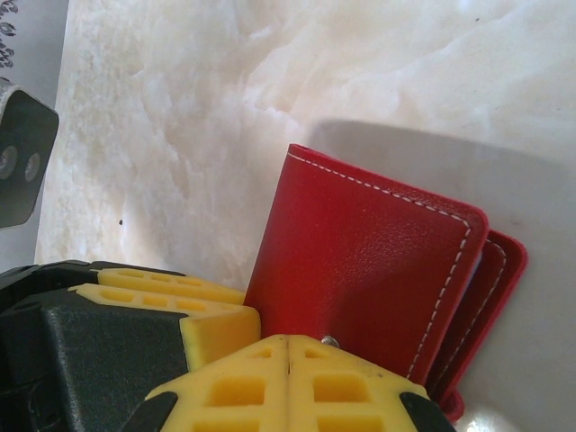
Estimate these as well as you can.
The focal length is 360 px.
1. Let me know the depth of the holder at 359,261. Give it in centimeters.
9.5cm
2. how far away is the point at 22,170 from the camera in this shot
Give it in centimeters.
11.5cm
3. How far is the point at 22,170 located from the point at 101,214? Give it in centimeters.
18.3cm
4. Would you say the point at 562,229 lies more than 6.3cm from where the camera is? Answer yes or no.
yes
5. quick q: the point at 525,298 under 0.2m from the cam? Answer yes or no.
yes
